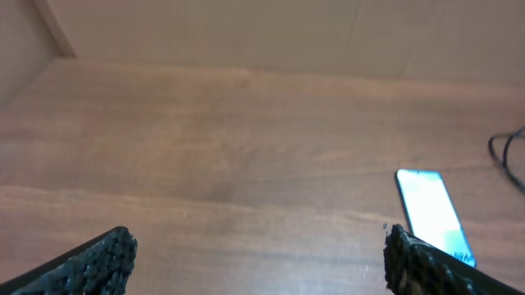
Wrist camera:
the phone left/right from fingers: 26.2 centimeters to the right
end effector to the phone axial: 24.0 centimeters
